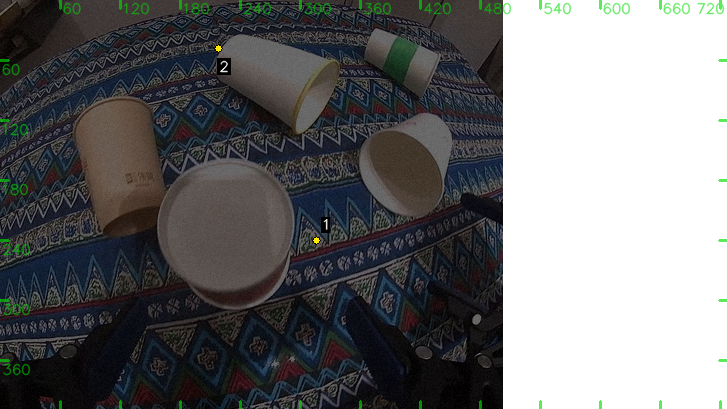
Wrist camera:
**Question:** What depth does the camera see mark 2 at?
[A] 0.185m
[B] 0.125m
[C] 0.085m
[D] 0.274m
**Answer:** D

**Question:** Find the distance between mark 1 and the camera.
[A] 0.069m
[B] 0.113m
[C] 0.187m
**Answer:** C

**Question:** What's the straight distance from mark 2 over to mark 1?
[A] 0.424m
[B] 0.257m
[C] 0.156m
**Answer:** B

